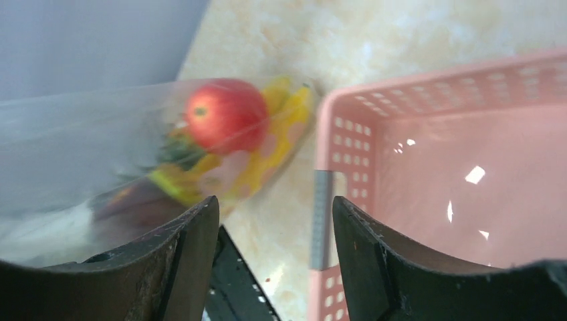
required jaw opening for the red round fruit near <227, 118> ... 76 mm
